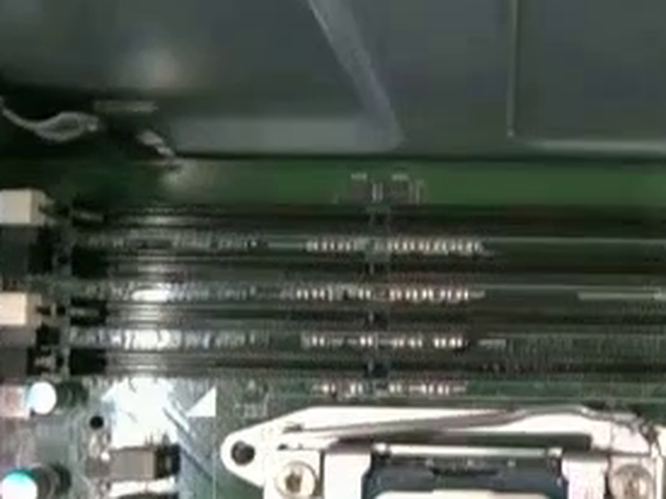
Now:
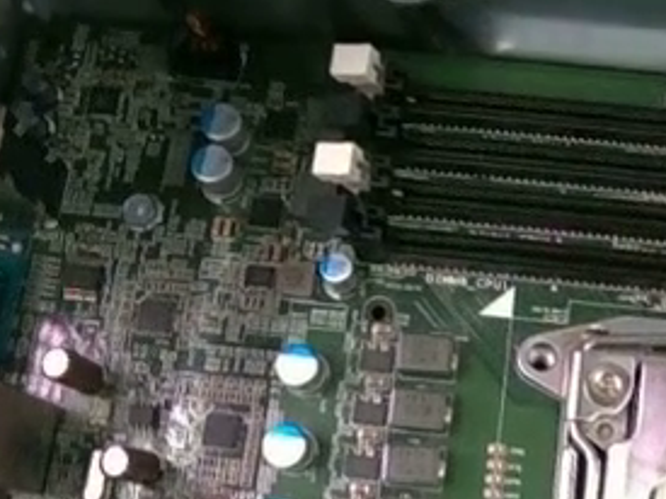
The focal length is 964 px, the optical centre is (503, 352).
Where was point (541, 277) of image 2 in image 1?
[239, 375]
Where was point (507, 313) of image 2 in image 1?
[211, 412]
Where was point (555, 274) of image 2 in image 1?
[251, 371]
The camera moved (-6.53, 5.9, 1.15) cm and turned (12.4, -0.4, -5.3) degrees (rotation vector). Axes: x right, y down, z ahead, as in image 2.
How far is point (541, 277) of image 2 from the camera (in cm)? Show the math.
In image 1: (239, 375)
Lens distortion: small
With the camera's turn undone = (239, 375) rotated by (-12.4, 0.4, 5.3) degrees = (229, 562)
Parallax in x = 229 - 541 = -312 px
Pixels from centre = 229 - 503 = -274 px
Depth = (focal length * move right - pixels from centre * move ahead) / parallax = (964 * (-6.53) - (-274) * 1.15) / (-312) = (-6294.92 - (-315.1)) / (-312) = -5979.82 / (-312) = 19.2 cm
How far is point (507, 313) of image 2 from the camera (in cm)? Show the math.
In image 1: (211, 412)
Lens distortion: small
With the camera's turn undone = (211, 412) rotated by (-12.4, 0.4, 5.3) degrees = (194, 599)
Parallax in x = 194 - 507 = -313 px
Pixels from centre = 194 - 503 = -309 px
Depth = (focal length * move right - pixels from centre * move ahead) / parallax = (964 * (-6.53) - (-309) * 1.15) / (-313) = (-6294.92 - (-355.35)) / (-313) = -5939.57 / (-313) = 19.0 cm
